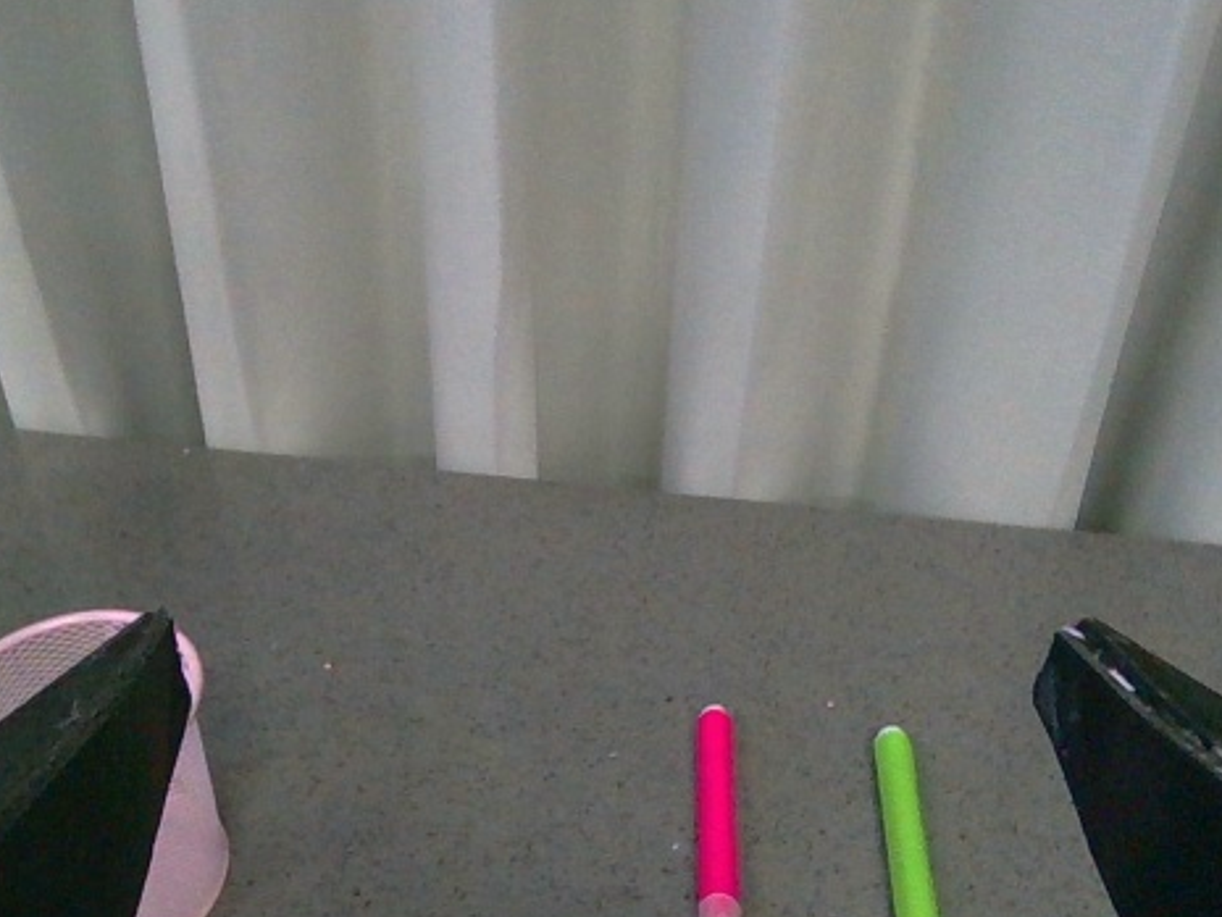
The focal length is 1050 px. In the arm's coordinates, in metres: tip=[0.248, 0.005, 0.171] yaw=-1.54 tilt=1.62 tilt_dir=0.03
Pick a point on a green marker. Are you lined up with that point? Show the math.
Green marker: pixel (907, 865)
Spot straight below the gripper: below the image
Offset right in the image ≈ 0.134 m
Offset up in the image ≈ 0.194 m
Image right, in the arm's axes = (cos(yaw), sin(yaw)) = (cos(-1.54), sin(-1.54)) = (0.031, -1.000)
Image up, in the arm's axes = (-sin(yaw), cos(yaw)) = (1.000, 0.031)
Move = offset right * image right + offset up * image up = 0.134 * (0.031, -1.000) + 0.194 * (1.000, 0.031) = (0.198, -0.128) m
Goal = tip + move = (0.248, 0.005) + (0.198, -0.128) = (0.446, -0.123) m
Length of the move = sqrt(0.198^2 + (-0.128)^2) = 0.236 m
Lined up (within 0.02 m)? 0.236 >= 0.02, so no
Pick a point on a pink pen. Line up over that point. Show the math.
Pink pen: pixel (718, 834)
Spot straight below the gripper: below the image
Offset right in the image ≈ 0.065 m
Offset up in the image ≈ 0.211 m
Image right, in the arm's axes = (cos(yaw), sin(yaw)) = (cos(-1.54), sin(-1.54)) = (0.031, -1.000)
Image up, in the arm's axes = (-sin(yaw), cos(yaw)) = (1.000, 0.031)
Move = offset right * image right + offset up * image up = 0.065 * (0.031, -1.000) + 0.211 * (1.000, 0.031) = (0.213, -0.058) m
Goal = tip + move = (0.248, 0.005) + (0.213, -0.058) = (0.461, -0.053) m
Length of the move = sqrt(0.213^2 + (-0.058)^2) = 0.221 m
Lined up to begin with (within 0.02 m)? 0.221 >= 0.02, so no
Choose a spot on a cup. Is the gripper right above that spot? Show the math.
Cup: pixel (180, 868)
Spot straight below the gripper: below the image
Offset right in the image ≈ -0.136 m
Offset up in the image ≈ 0.179 m
Image right, in the arm's axes = (cos(yaw), sin(yaw)) = (cos(-1.54), sin(-1.54)) = (0.031, -1.000)
Image up, in the arm's axes = (-sin(yaw), cos(yaw)) = (1.000, 0.031)
Move = offset right * image right + offset up * image up = -0.136 * (0.031, -1.000) + 0.179 * (1.000, 0.031) = (0.175, 0.142) m
Goal = tip + move = (0.248, 0.005) + (0.175, 0.142) = (0.423, 0.147) m
Length of the move = sqrt(0.175^2 + 0.142^2) = 0.225 m
Lined up (within 0.02 m)? 0.225 >= 0.02, so no
